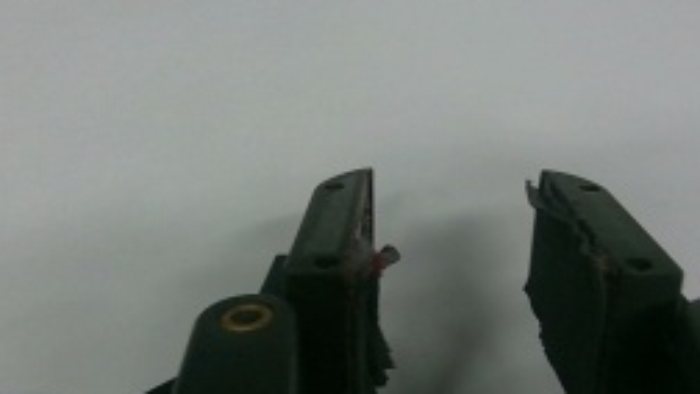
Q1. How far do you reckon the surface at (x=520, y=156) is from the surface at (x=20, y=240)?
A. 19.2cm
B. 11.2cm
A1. B

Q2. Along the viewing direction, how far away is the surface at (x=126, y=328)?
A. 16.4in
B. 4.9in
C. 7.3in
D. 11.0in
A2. B

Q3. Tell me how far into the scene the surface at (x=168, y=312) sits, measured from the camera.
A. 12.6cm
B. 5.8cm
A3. A

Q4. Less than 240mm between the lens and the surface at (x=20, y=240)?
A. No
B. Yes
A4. B

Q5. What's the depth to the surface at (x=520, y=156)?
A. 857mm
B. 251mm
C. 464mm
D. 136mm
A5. D

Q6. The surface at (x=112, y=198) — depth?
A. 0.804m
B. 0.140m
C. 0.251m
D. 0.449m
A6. B

